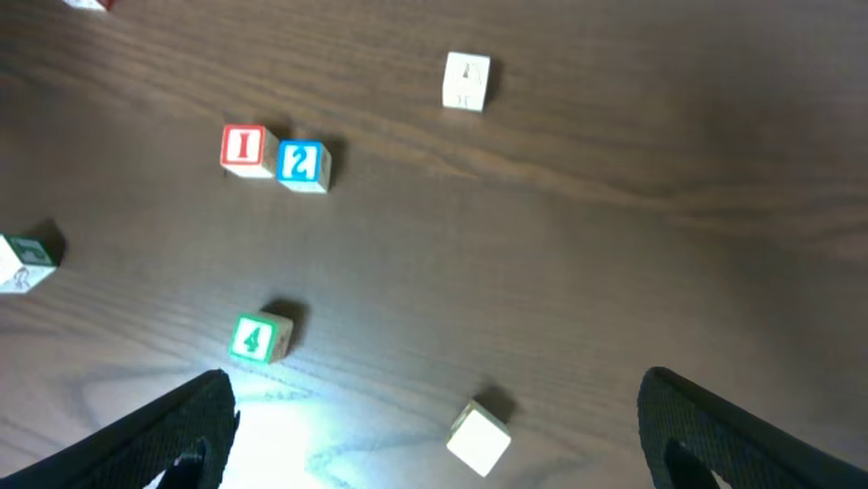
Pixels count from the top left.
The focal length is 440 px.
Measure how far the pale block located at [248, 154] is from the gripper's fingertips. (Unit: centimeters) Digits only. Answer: 26.7
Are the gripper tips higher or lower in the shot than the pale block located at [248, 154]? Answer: lower
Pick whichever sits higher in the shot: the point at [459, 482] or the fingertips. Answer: the fingertips
